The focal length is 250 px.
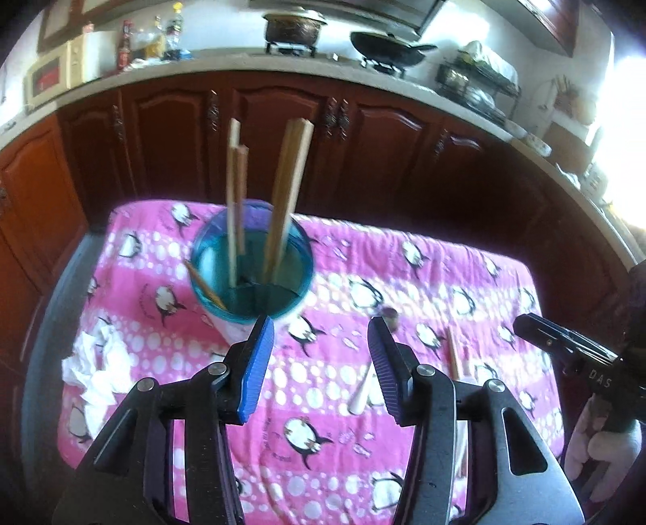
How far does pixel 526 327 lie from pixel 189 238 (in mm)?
426

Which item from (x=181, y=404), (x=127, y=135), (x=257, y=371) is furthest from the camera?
(x=127, y=135)

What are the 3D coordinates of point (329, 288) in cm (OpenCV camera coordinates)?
(1.5, 3.6, 36.6)

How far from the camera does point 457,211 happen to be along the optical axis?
3.559 ft

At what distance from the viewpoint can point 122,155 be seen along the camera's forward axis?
0.68 meters

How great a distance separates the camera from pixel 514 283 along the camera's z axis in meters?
0.41

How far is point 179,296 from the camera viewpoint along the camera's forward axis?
30.3 centimetres

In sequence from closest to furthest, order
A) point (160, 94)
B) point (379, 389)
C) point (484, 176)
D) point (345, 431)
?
point (345, 431)
point (379, 389)
point (160, 94)
point (484, 176)

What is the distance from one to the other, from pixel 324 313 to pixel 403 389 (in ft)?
0.89

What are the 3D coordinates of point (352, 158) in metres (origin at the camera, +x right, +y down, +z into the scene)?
(0.122, -0.392, 0.866)

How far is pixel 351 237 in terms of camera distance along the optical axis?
0.38m

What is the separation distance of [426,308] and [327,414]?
0.23 metres

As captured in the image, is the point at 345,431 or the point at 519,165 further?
the point at 519,165

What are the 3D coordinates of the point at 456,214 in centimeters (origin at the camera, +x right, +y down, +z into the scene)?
(68.9, -25.1, 109.7)

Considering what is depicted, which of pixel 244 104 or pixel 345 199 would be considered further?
pixel 345 199

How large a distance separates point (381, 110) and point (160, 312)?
85.9cm

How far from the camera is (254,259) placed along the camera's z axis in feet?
0.87

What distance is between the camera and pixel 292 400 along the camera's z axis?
25.1cm

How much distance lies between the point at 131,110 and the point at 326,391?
101.6 cm

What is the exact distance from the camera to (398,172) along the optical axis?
91.8 cm

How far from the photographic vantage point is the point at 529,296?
0.40 metres

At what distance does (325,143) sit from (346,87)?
221 mm

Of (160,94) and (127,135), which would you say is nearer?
(160,94)
